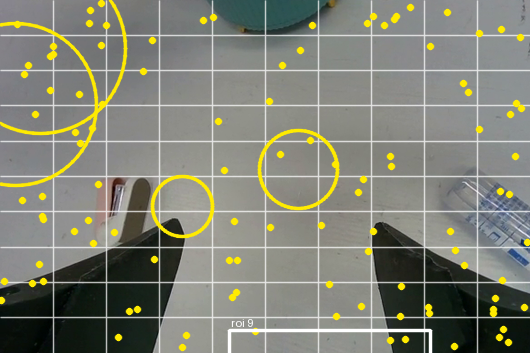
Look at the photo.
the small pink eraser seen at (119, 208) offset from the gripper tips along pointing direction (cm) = 9.8
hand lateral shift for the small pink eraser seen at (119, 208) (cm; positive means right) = -14.2
